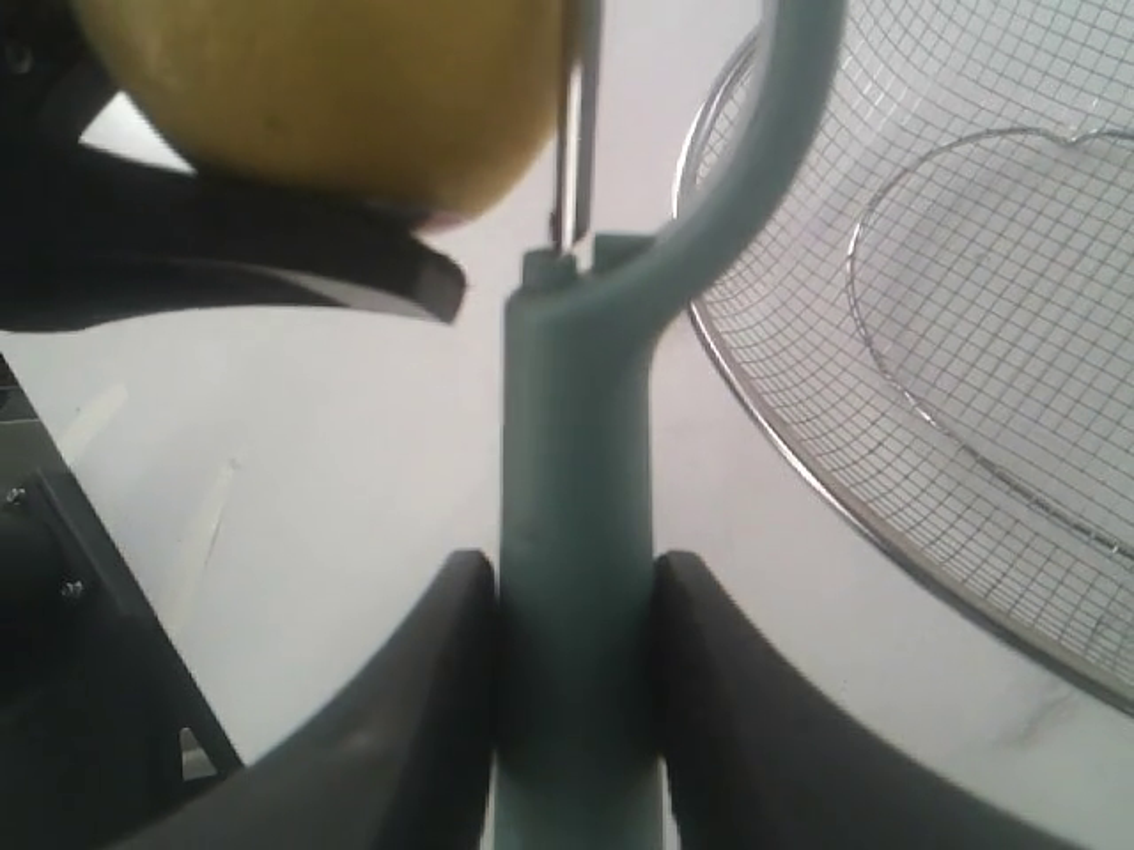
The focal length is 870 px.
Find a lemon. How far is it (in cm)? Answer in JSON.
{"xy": [415, 105], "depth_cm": 9.3}
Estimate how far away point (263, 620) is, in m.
0.383
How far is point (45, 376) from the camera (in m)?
0.494
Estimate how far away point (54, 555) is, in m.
0.417
